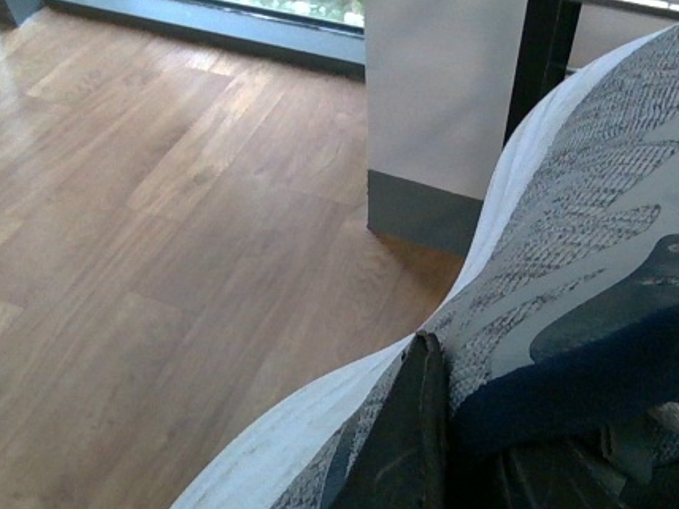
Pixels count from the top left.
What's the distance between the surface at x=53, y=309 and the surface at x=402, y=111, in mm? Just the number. 545
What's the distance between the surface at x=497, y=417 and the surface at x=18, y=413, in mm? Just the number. 839
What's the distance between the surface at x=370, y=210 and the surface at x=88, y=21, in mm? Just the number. 948
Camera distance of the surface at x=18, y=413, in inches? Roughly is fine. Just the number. 31
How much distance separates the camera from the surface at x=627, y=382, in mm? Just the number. 67
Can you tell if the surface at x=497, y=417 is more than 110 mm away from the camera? no
